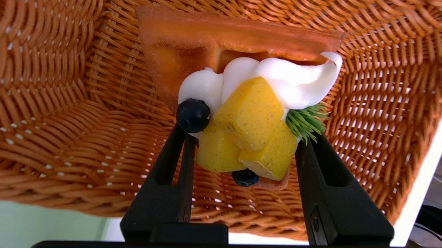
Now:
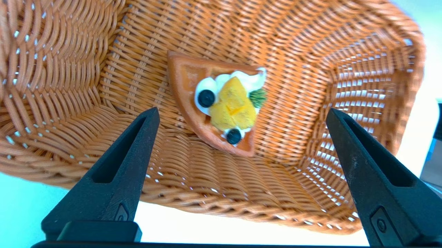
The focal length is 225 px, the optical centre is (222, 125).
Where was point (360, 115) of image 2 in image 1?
[381, 111]
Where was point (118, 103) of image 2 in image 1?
[107, 98]
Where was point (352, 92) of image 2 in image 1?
[372, 84]
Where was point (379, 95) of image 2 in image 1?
[403, 89]
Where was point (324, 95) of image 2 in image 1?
[339, 88]
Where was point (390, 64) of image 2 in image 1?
[419, 53]
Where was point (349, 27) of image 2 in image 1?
[376, 9]
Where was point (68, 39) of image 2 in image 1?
[41, 23]
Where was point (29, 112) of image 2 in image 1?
out of view
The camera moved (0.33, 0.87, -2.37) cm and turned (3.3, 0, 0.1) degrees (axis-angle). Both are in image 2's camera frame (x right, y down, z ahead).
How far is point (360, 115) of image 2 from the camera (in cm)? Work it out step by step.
Match in image 1: (381, 111)
Lens distortion: small
Without the rotation = (381, 111) rotated by (-3.3, 0, -0.1) degrees = (381, 124)
Shift in x = 381 - 360 = 21 px
Pixels from centre = 381 - 222 = 159 px
Depth = (focal length · move right - pixels from centre · move ahead) / shift = (225 · 0.33 - 159 · (-2.37)) / 21 = (74.25 - (-376.83)) / 21 = 451.08 / 21 = 21.5 cm
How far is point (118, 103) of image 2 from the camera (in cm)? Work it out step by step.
Match in image 1: (107, 98)
Lens distortion: small
Without the rotation = (107, 98) rotated by (-3.3, 0, -0.1) degrees = (108, 111)
Shift in x = 108 - 118 = -10 px
Pixels from centre = 108 - 222 = -114 px
Depth = (focal length · move right - pixels from centre · move ahead) / shift = (225 · 0.33 - (-114) · (-2.37)) / (-10) = (74.25 - 270.18) / (-10) = -195.93 / (-10) = 19.6 cm
